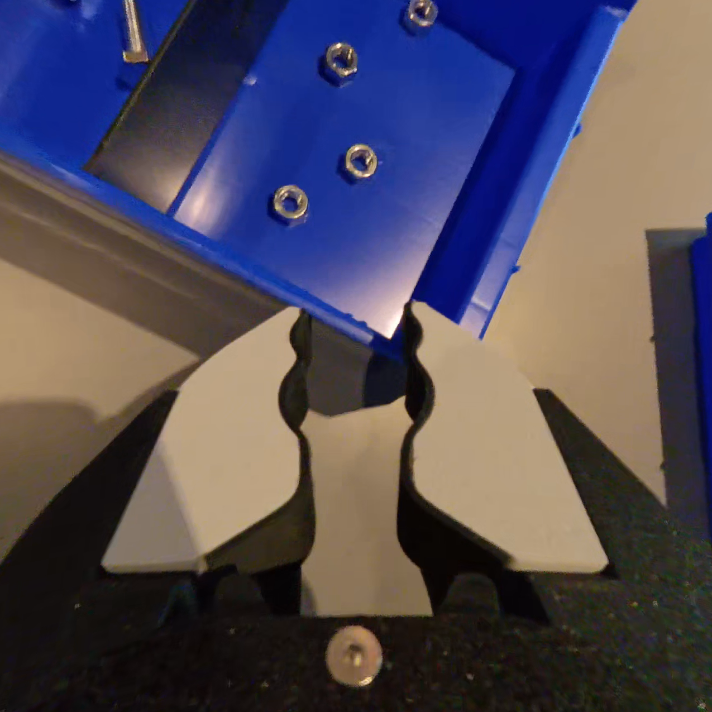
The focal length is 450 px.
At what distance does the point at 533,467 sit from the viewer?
0.257 ft

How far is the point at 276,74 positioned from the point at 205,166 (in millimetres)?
61

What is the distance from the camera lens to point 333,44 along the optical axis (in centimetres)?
22.6

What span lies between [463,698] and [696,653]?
1.22 inches

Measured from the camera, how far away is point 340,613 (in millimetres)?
226

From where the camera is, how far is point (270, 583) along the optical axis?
0.22m

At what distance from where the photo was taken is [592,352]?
0.852ft

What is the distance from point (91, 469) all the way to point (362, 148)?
0.20m

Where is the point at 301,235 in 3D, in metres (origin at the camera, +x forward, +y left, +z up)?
(0.227, 0.028, 0.061)

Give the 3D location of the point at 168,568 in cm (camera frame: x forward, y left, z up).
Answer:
(6.3, 2.6, -2.9)

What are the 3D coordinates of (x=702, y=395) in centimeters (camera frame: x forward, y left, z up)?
(27.1, -21.0, -2.3)

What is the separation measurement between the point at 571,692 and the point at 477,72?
0.934 ft

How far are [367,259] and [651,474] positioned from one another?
8.23 inches

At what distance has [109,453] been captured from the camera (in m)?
0.08

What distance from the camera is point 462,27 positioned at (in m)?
0.25

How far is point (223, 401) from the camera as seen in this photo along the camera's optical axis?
0.09m

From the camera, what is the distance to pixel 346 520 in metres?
0.23
